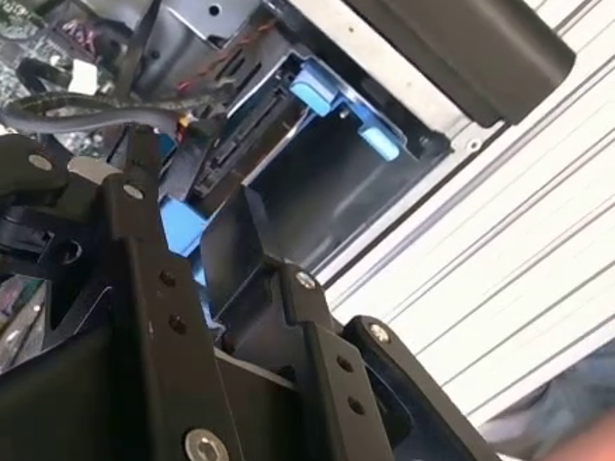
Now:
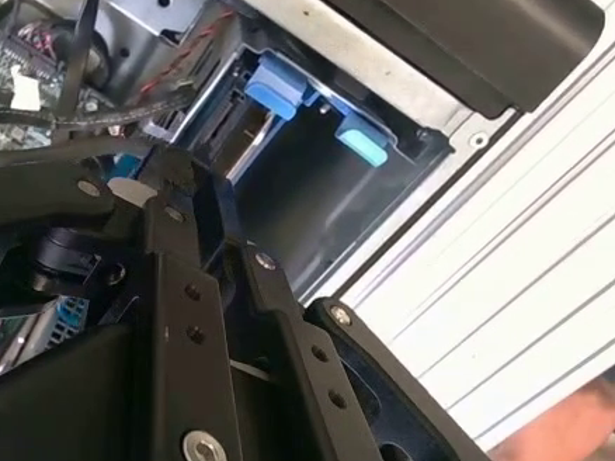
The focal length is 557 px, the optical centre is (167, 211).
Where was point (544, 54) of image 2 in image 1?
[529, 80]
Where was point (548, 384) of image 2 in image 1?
[499, 390]
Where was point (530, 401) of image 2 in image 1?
[482, 405]
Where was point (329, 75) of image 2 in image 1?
[358, 82]
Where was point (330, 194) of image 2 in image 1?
[338, 190]
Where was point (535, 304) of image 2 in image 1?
[493, 315]
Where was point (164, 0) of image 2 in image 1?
[214, 10]
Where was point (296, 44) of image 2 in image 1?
[337, 54]
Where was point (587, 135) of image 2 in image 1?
[548, 167]
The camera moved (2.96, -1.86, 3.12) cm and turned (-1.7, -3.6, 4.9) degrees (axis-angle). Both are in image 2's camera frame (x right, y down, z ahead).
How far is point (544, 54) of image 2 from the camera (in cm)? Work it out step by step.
Same point in image 1: (529, 80)
Lens distortion: small
Corrected for the turn = (529, 80) rotated by (1.7, 3.6, -4.9) degrees = (570, 23)
Parallax in y = 23 - 54 = -31 px
Pixels from centre = 23 - 211 = -188 px
Depth = (focal length * move down - pixels from centre * move ahead) / parallax = (557 * (-1.86) - (-188) * 3.12) / (-31) = (-1036.02 - (-586.56)) / (-31) = -449.46 / (-31) = 14.5 cm
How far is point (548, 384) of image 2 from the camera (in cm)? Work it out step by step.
Same point in image 1: (499, 390)
Lens distortion: small
Corrected for the turn = (499, 390) rotated by (1.7, 3.6, -4.9) degrees = (559, 348)
Parallax in y = 348 - 384 = -36 px
Pixels from centre = 348 - 211 = 137 px
Depth = (focal length * move down - pixels from centre * move ahead) / parallax = (557 * (-1.86) - 137 * 3.12) / (-36) = (-1036.02 - 427.44) / (-36) = -1463.46 / (-36) = 40.7 cm
